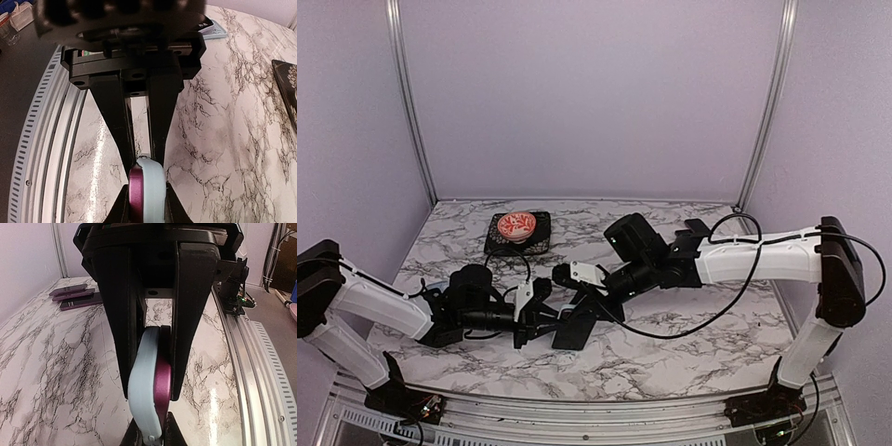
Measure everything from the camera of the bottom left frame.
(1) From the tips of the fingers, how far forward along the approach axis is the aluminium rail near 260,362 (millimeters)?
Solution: 158mm
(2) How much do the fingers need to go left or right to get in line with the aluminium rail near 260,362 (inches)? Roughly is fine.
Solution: Right 9in
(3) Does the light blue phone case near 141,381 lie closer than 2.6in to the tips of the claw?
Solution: Yes
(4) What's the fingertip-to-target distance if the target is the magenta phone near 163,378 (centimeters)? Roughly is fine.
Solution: 4cm
